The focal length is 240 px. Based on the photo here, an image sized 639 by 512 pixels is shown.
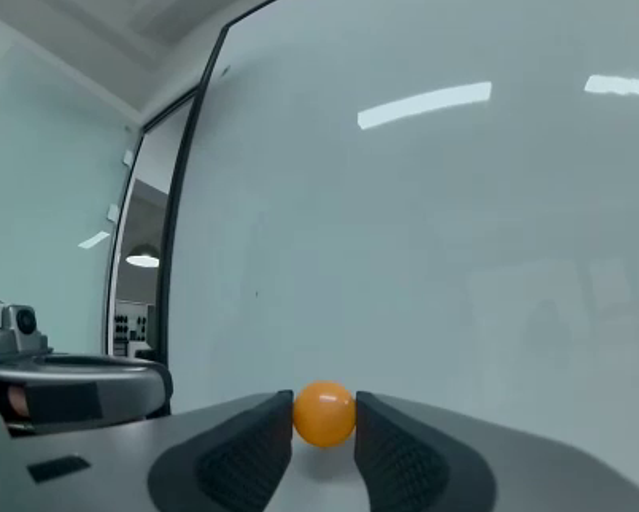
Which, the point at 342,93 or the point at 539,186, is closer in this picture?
the point at 539,186

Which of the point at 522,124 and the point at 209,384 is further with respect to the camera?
the point at 209,384

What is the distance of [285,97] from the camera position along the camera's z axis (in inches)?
8.57

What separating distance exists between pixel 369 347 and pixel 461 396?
6.0cm

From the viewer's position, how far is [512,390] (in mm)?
96

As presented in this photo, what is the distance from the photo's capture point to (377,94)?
175 millimetres

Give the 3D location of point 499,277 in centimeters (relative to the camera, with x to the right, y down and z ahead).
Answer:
(10.0, 1.0, 11.4)

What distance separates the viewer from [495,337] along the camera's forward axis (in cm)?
10.8

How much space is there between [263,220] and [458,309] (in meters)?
0.15

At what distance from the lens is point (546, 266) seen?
0.341 ft

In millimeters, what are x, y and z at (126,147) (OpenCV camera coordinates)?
(-1105, -644, 1118)

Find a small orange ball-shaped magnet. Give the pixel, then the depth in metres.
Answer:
(325, 412), 0.092 metres

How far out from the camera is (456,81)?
0.15 m

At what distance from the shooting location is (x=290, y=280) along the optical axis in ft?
0.54

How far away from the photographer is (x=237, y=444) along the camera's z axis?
61 mm

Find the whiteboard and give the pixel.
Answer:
[528,236]

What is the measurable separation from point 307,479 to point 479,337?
0.469 feet

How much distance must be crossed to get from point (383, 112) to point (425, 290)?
0.448 feet
